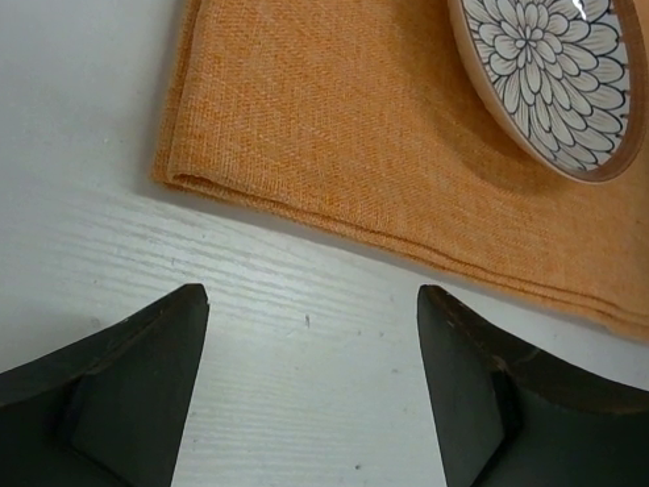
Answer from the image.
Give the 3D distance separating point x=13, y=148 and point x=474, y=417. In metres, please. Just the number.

0.173

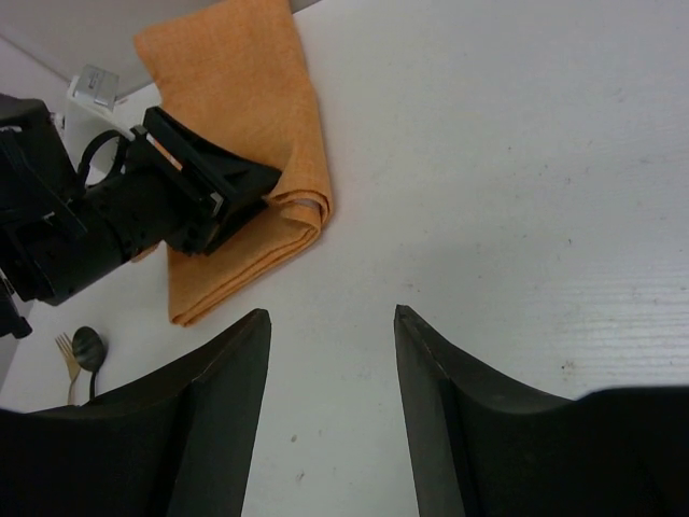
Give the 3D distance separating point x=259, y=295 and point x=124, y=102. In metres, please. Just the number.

0.541

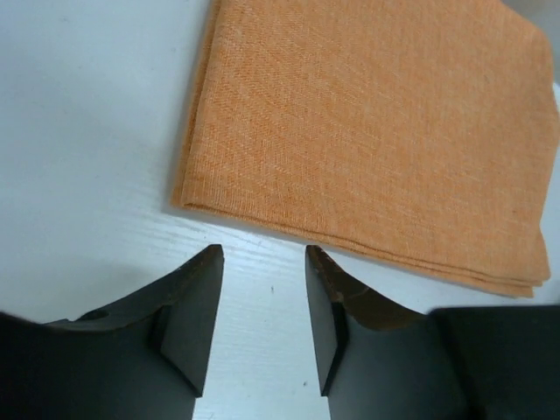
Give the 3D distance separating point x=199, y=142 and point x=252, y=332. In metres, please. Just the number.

0.128

